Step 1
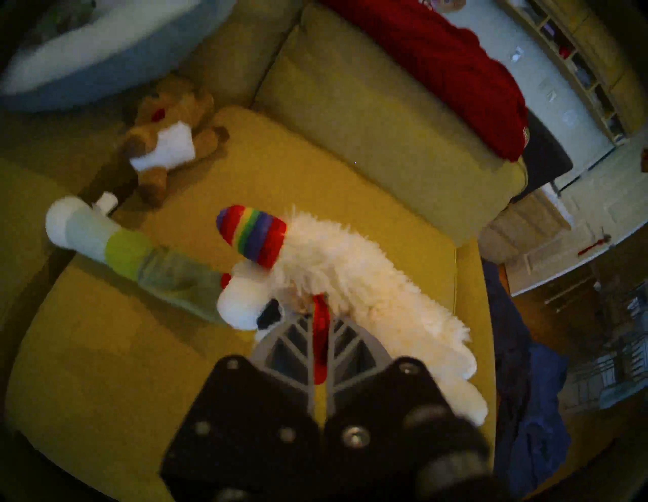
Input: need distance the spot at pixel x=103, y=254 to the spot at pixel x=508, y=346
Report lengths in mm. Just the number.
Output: 1937
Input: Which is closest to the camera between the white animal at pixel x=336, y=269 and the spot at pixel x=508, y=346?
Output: white animal at pixel x=336, y=269
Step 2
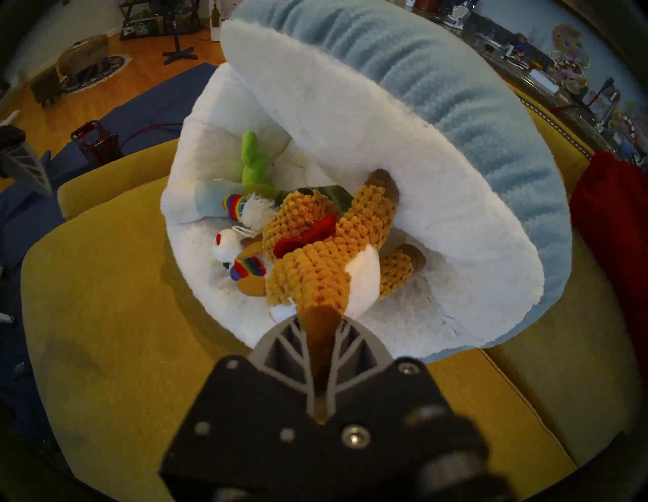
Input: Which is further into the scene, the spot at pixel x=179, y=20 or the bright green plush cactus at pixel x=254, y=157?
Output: spot at pixel x=179, y=20
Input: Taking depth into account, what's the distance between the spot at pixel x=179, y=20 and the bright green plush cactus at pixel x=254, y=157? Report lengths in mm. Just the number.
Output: 4069
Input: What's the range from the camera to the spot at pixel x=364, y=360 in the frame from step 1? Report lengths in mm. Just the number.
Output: 84
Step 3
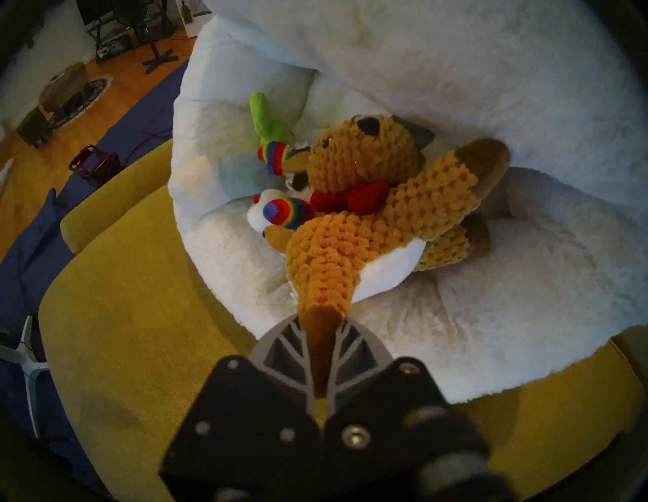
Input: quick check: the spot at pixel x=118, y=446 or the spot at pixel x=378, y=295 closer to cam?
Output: spot at pixel x=378, y=295
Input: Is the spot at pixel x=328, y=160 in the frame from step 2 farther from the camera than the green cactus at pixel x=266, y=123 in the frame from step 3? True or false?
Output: false
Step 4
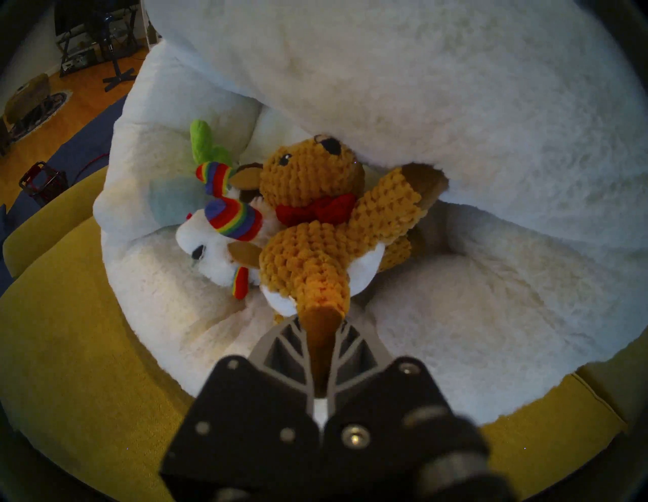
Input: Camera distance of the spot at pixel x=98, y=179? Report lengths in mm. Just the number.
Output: 449
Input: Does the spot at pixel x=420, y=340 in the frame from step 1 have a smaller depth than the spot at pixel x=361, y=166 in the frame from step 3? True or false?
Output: true
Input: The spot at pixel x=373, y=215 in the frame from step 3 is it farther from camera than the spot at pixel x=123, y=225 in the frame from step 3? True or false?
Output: false
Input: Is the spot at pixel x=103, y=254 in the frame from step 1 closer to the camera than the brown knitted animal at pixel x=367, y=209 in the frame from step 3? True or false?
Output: false
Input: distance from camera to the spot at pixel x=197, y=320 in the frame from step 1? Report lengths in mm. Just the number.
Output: 246
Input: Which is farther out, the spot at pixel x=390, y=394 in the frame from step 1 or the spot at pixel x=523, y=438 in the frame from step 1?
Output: spot at pixel x=523, y=438 in the frame from step 1
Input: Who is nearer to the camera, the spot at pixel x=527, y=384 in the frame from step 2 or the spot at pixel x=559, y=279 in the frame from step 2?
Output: spot at pixel x=559, y=279 in the frame from step 2
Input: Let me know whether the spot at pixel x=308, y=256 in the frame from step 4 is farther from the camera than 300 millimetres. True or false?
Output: false
